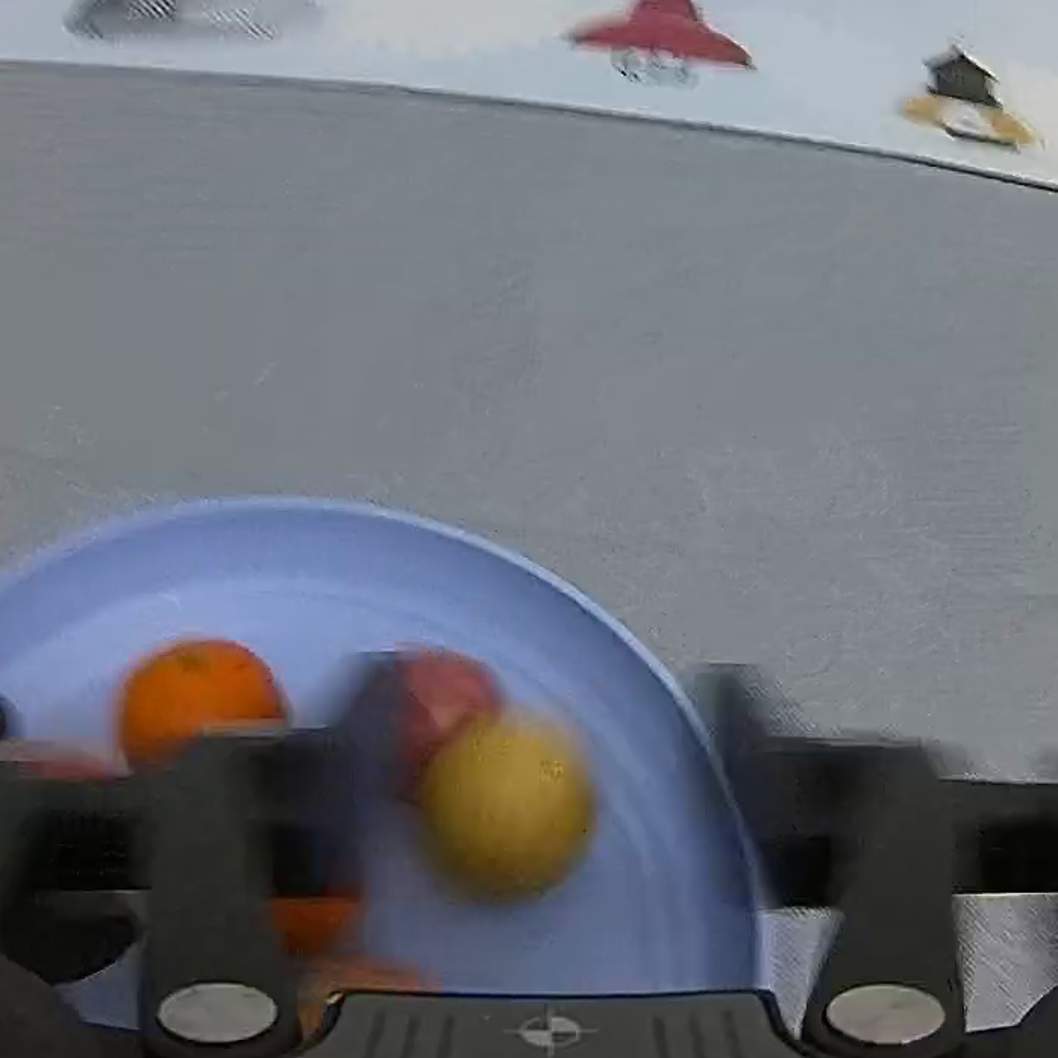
In this photo, of the grey cloth located at (1022, 473) and the yellow fruit located at (508, 802), the more distant one is the grey cloth.
A string stretched from the grey cloth located at (1022, 473) to the blue plate located at (316, 590) would measure 8 inches.
